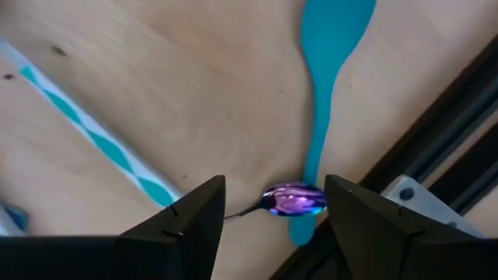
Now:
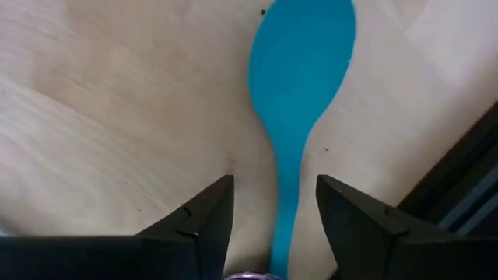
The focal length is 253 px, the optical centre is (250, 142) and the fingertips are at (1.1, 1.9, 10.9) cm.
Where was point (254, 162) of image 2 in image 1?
[296, 93]
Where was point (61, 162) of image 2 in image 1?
[162, 85]
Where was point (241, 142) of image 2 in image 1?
[289, 76]
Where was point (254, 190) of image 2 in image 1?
[295, 118]
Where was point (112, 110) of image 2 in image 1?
[200, 45]
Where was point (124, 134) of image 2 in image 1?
[207, 65]
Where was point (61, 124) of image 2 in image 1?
[165, 56]
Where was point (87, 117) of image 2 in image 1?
[183, 51]
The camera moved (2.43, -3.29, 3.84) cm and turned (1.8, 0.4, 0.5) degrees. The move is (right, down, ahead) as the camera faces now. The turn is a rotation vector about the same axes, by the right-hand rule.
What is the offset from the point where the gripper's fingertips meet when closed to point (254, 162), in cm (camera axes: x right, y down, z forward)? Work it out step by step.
Same point in image 1: (296, 93)
Lens distortion: small
Without the rotation = (296, 93) rotated by (-1.8, -0.4, -0.5) degrees = (294, 101)
Disparity in y = 101 - 162 = -61 px
Pixels from centre = 101 - 142 = -41 px
Depth = (focal length × move down - pixels from centre × move ahead) / disparity = (253 × (-3.29) - (-41) × 3.84) / (-61) = (-832.37 - (-157.44)) / (-61) = -674.93 / (-61) = 11.1 cm
Right of the camera = (x - centre x) × depth / focal length = (254 - 250) × 11.1 / 253 = 0.2 cm
Down from the camera = (y - centre y) × depth / focal length = (162 - 142) × 11.1 / 253 = 0.9 cm
From the fingertips = (right, down, depth) - fingertips = (0.2, 0.9, 11.1) - (1.1, 1.9, 10.9) = (-0.9, -1.0, 0.2) cm
Between the fingers? maybe
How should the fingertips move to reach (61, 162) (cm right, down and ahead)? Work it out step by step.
Same point in image 1: (162, 85)
Lens distortion: small
Without the rotation = (162, 85) rotated by (-1.8, -0.4, -0.5) degrees = (160, 94)
Disparity in x = 160 - 61 = 99 px
Pixels from centre = 160 - 250 = -90 px
Depth = (focal length × move right - pixels from centre × move ahead) / disparity = (253 × 2.43 - (-90) × 3.84) / 99 = (614.79 - (-345.6)) / 99 = 960.39 / 99 = 9.7 cm
Right of the camera = (x - centre x) × depth / focal length = (61 - 250) × 9.7 / 253 = -7.2 cm
Down from the camera = (y - centre y) × depth / focal length = (162 - 142) × 9.7 / 253 = 0.8 cm
From the fingertips = (right, down, depth) - fingertips = (-7.2, 0.8, 9.7) - (1.1, 1.9, 10.9) = (-8.3, -1.1, -1.2) cm
Between the fingers? no
